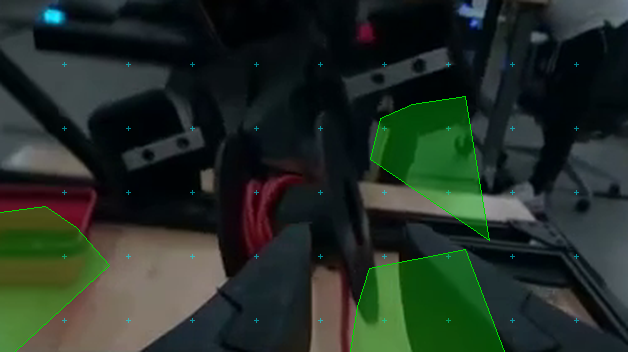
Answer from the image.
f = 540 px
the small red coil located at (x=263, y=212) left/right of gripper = left
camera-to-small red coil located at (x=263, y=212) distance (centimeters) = 19.5
